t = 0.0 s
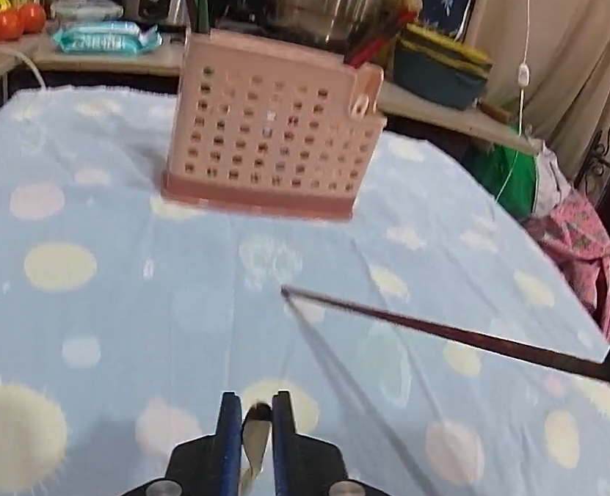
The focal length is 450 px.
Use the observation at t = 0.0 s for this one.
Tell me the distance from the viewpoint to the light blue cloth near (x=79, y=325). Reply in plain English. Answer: Judging by eye, the light blue cloth near (x=79, y=325) is 249 mm from the camera.
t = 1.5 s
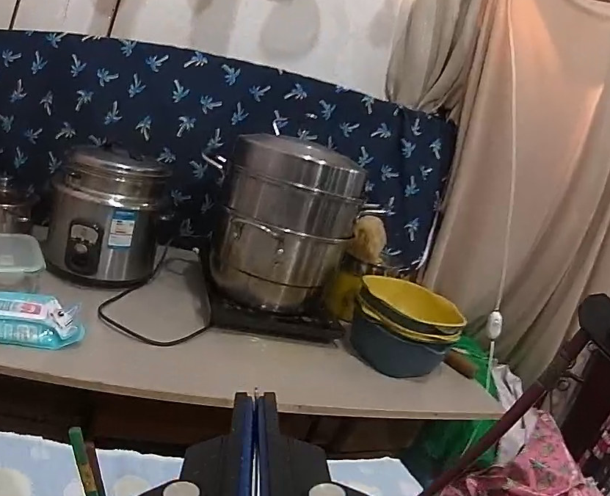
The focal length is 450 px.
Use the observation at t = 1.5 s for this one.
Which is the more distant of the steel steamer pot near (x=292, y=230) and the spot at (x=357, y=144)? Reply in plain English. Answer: Depth comparison of the steel steamer pot near (x=292, y=230) and the spot at (x=357, y=144): the farther is the spot at (x=357, y=144).
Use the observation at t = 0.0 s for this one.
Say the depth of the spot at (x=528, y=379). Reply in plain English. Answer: The distance from the camera to the spot at (x=528, y=379) is 325 mm.
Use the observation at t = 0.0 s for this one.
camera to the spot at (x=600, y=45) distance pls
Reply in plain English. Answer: From the lens, the spot at (x=600, y=45) is about 1128 mm away.
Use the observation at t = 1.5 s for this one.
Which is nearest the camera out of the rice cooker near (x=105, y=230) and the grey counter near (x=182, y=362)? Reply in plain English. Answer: From the camera's viewpoint, the closer of the rice cooker near (x=105, y=230) and the grey counter near (x=182, y=362) is the grey counter.
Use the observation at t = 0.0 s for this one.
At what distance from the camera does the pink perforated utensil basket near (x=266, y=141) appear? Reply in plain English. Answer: The z-distance from the camera to the pink perforated utensil basket near (x=266, y=141) is 372 mm.
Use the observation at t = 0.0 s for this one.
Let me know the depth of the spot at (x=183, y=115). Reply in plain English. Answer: The camera depth at the spot at (x=183, y=115) is 348 mm.
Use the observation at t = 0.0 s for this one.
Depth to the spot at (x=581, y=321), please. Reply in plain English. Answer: Looking through the camera, the spot at (x=581, y=321) is about 429 mm away.
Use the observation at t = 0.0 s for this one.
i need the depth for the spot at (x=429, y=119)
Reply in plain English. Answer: In camera coordinates, the spot at (x=429, y=119) has a depth of 863 mm.
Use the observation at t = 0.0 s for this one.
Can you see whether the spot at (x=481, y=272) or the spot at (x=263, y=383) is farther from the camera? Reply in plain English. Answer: Of the spot at (x=481, y=272) and the spot at (x=263, y=383), the one farther from the camera is the spot at (x=481, y=272).
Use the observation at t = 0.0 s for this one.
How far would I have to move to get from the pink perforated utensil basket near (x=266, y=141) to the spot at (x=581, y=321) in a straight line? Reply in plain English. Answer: The pink perforated utensil basket near (x=266, y=141) and the spot at (x=581, y=321) sit about 381 mm from each other.
